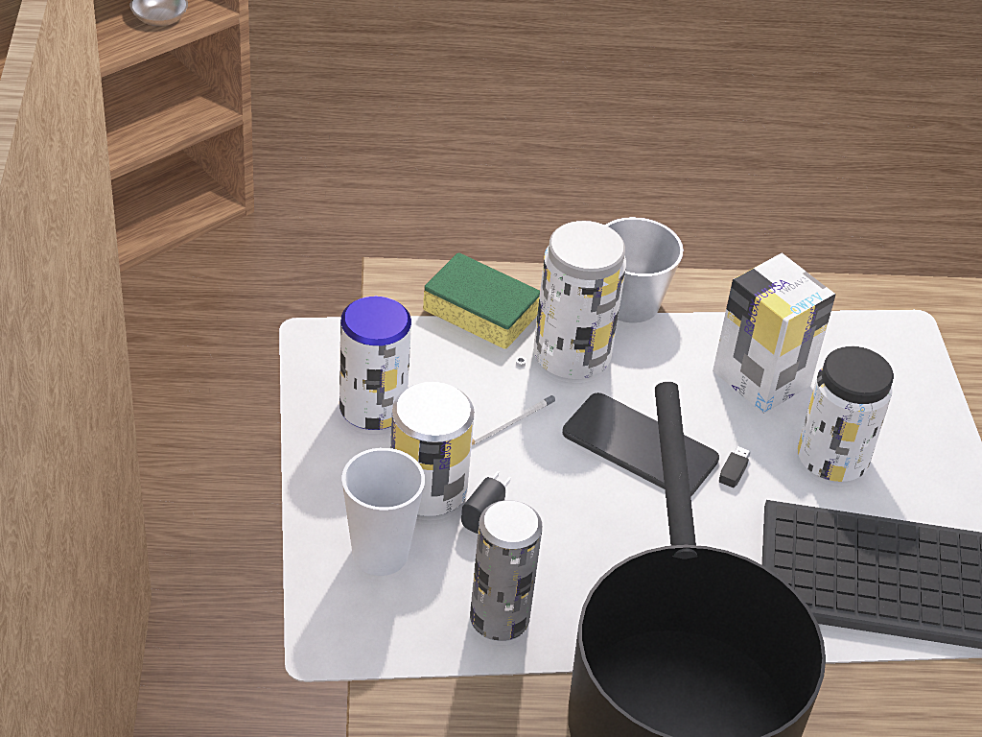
[request] If you measured straight from the plug at x=481, y=500 to the phone at x=633, y=440 with a ruler, what would you get? In feet, please.
[reply] 0.6 feet
[request] Tell me the distance between the camera and the cup at x=378, y=526. In feet, please.
[reply] 5.2 feet
[request] For this image, determine the depth of the plug at x=481, y=500. In feet, please.
[reply] 5.5 feet
[request] Distance, the can at x=435, y=441 to the cup at x=378, y=526? In feet, please.
[reply] 0.3 feet
